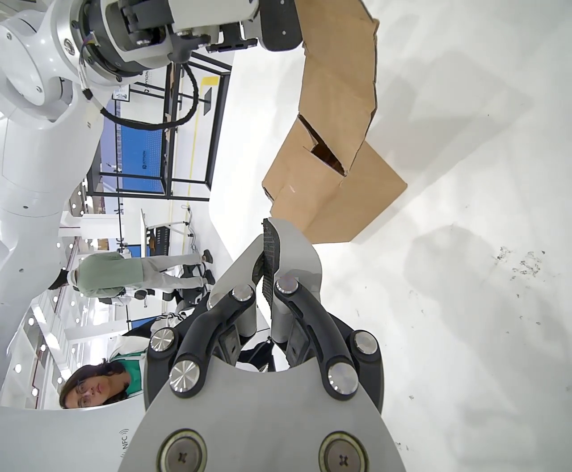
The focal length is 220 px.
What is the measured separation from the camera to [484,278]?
14.0 centimetres

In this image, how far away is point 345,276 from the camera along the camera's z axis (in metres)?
0.24

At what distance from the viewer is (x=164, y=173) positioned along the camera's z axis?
4.902ft

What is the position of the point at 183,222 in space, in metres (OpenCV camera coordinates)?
(-1.482, -0.135, 3.465)

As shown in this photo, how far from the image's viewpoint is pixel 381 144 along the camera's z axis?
20.1 centimetres

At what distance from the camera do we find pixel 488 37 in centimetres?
12.6

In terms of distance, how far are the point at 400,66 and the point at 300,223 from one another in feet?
0.55

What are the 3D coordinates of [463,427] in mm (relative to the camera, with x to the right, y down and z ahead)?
(144, 149, 146)

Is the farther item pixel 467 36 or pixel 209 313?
pixel 467 36

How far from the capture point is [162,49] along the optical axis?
13.1cm

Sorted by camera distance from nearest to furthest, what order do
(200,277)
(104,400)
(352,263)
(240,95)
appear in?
(352,263), (240,95), (104,400), (200,277)

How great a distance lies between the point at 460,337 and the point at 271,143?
0.35 m

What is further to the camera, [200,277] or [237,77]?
[200,277]

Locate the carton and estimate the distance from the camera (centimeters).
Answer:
(330, 201), 16.2 centimeters

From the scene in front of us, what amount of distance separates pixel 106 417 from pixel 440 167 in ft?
1.73

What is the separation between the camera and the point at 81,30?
0.14 meters

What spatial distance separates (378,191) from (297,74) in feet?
0.77

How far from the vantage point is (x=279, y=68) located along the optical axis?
33.2 cm
